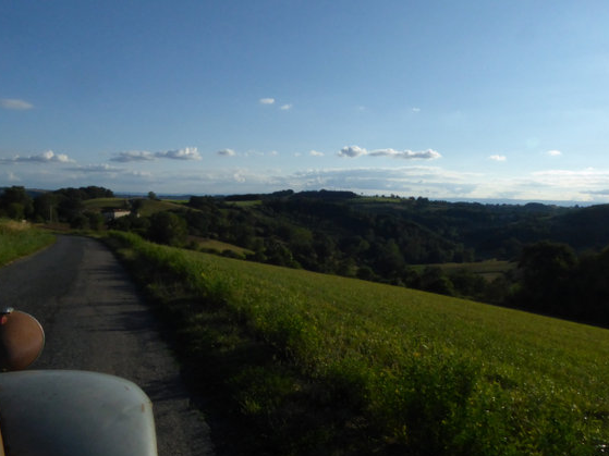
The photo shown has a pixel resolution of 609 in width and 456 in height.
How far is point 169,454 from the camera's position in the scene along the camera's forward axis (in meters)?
3.79

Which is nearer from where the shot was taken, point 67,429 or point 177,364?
point 67,429

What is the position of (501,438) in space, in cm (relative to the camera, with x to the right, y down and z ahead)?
(156, 166, 329)

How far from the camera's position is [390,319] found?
1371cm

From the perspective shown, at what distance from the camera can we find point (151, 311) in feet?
30.9

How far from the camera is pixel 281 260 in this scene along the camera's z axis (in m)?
66.5

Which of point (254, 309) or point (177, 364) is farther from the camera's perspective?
point (254, 309)

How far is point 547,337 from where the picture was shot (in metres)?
16.5

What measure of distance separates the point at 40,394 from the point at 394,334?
24.6ft

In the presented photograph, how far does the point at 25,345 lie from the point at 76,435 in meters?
0.75

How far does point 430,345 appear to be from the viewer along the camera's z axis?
739cm

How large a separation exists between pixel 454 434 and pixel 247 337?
398 cm

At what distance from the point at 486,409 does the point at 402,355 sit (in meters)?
2.58

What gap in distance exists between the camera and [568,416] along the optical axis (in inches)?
174

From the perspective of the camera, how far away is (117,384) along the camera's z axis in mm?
2508

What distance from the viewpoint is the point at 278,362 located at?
560 cm

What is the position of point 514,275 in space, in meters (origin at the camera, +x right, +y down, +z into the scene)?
(32.06, 7.33, 63.32)

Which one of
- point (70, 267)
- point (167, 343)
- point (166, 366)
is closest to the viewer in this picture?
point (166, 366)

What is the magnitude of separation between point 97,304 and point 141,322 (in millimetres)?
2393

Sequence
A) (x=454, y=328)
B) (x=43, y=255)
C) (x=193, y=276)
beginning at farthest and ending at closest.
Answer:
1. (x=43, y=255)
2. (x=454, y=328)
3. (x=193, y=276)

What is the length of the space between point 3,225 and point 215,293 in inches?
867

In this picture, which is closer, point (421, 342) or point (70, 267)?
point (421, 342)

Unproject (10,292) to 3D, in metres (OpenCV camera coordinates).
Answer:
(-7.55, 1.66, 10.94)
